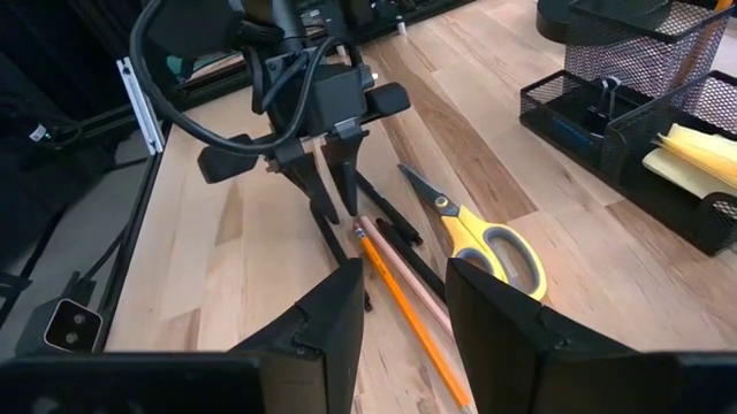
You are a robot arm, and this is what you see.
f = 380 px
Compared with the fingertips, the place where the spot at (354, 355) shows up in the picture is lower.
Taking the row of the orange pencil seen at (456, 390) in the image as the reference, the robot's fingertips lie above it.
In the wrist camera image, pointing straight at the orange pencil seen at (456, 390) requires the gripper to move down.
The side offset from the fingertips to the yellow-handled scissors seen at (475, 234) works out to 7 cm right.
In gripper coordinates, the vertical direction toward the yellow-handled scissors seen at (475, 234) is down.
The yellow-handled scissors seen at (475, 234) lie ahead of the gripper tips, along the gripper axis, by 17 cm.
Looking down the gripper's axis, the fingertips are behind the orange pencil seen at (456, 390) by 8 cm.
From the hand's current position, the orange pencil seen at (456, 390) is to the right.
